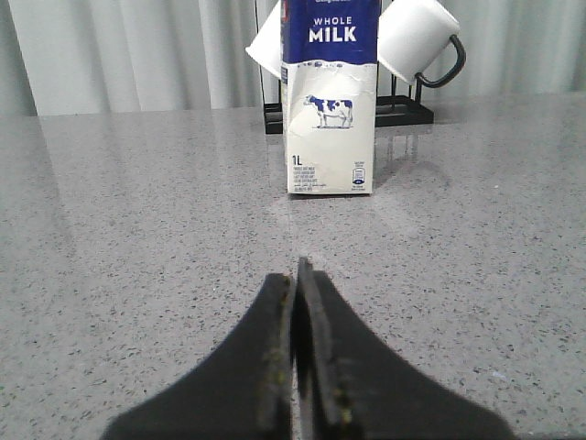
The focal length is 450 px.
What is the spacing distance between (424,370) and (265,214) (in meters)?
0.19

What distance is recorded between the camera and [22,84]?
2.483 ft

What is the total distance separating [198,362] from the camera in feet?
0.72

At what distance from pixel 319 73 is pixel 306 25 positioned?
3.6 cm

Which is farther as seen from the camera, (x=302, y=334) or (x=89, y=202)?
(x=89, y=202)

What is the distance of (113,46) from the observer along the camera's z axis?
2.400ft

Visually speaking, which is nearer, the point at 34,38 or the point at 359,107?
the point at 359,107

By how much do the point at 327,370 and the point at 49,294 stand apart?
0.850 feet

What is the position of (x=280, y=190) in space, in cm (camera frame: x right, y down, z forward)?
(-1.2, -0.9, 41.6)

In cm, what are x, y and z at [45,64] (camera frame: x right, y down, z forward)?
(-40.1, -21.8, 73.1)

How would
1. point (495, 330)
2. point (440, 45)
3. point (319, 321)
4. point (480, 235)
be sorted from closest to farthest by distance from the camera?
1. point (319, 321)
2. point (495, 330)
3. point (480, 235)
4. point (440, 45)

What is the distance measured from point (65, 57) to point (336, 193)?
1.873 ft

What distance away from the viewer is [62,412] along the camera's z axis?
196mm

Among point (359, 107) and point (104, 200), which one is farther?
point (104, 200)

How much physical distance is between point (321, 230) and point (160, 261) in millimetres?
118

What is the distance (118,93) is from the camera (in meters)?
0.76

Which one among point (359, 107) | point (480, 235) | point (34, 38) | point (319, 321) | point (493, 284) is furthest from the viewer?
point (34, 38)

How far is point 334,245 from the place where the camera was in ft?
1.04

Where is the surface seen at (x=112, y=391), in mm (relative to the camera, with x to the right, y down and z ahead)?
(-82, 87, 204)

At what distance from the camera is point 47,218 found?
38.2 cm

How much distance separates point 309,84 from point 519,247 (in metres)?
0.19

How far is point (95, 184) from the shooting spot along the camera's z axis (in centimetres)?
45.4

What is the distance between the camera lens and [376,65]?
1.135ft
